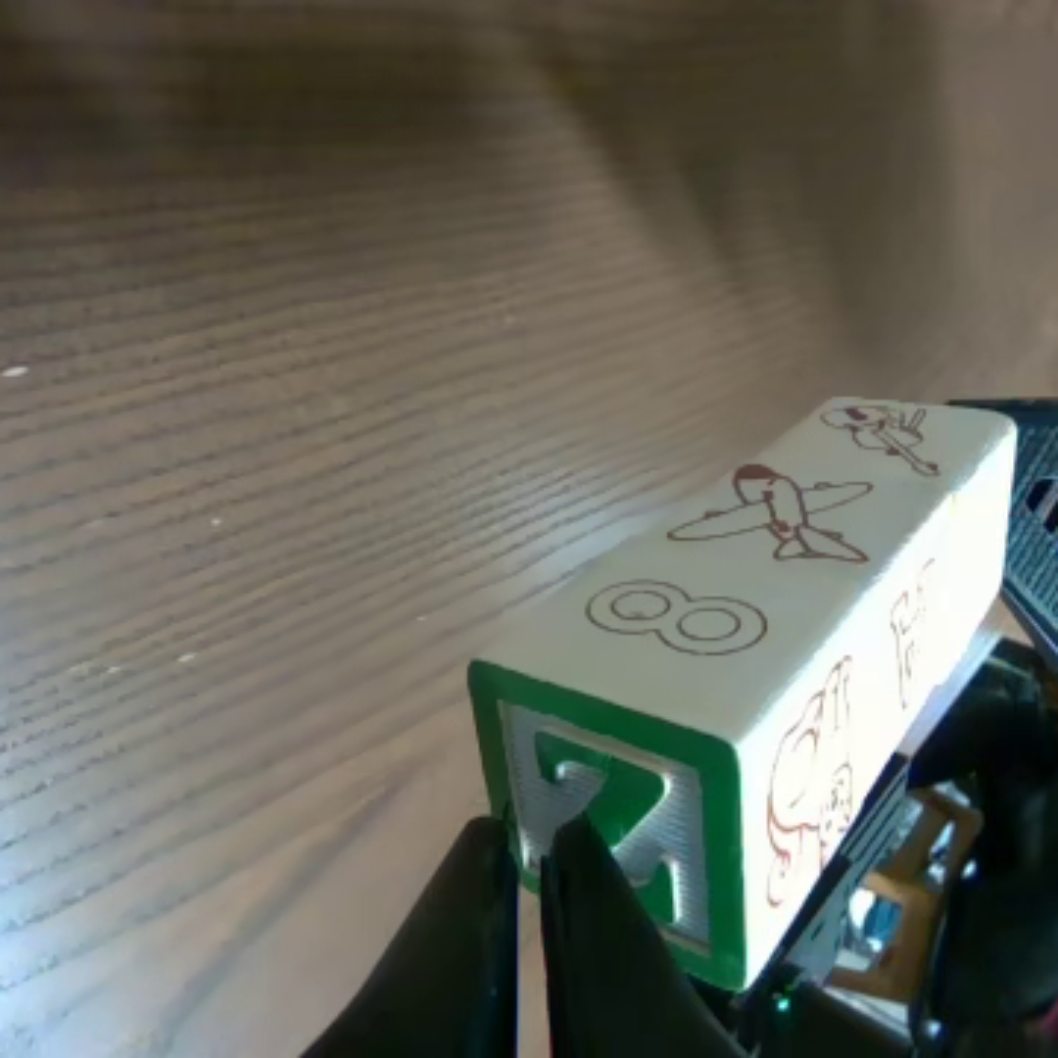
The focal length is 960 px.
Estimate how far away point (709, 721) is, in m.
0.087
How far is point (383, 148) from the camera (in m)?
0.173
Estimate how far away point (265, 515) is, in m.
0.174
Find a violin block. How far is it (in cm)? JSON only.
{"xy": [697, 692], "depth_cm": 9.0}
